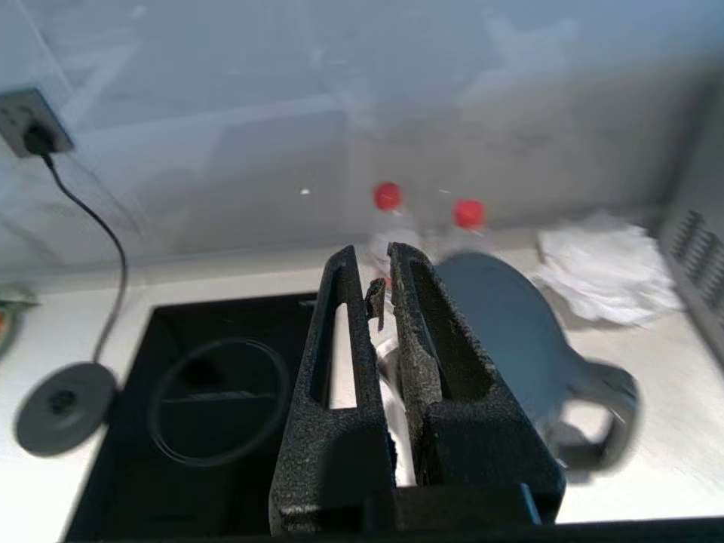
Q1. distance camera the surface at (80, 313)
Answer in a sentence.
A1. From where the picture was taken, the surface at (80, 313) is about 31.5 inches away.

Q2. Is it the surface at (605, 222) or the surface at (484, 90) that's farther from the camera? Answer in a sentence.
A2. Of the surface at (605, 222) and the surface at (484, 90), the more remote from the camera is the surface at (605, 222).

Q3. Give the depth of the surface at (127, 433) relative to the camera. Answer in a sentence.
A3. The camera sees the surface at (127, 433) at a depth of 24.5 inches.

Q4. the surface at (76, 151) vs the surface at (38, 62), which is further away
Answer in a sentence.
A4. Between the surface at (76, 151) and the surface at (38, 62), the more distant from the lens is the surface at (76, 151).

Q5. How far off is the surface at (490, 27) from whoever took this picture? Answer in a sentence.
A5. From where the picture was taken, the surface at (490, 27) is about 20.9 inches away.

